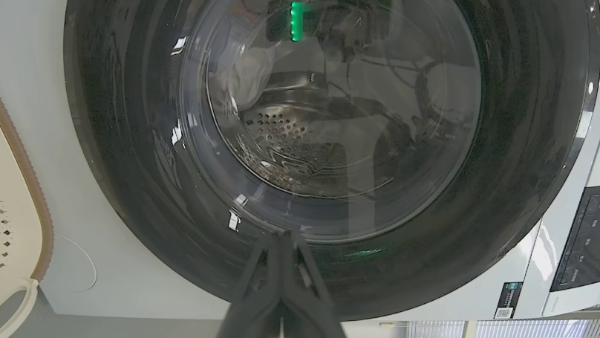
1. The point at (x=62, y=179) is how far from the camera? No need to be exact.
16 in
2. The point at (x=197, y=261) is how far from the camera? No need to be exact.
15 in
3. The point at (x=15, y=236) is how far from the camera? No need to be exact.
15 in
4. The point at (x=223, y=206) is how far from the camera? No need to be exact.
15 in
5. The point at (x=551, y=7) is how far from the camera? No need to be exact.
10 in
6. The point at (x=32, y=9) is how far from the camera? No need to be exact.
12 in
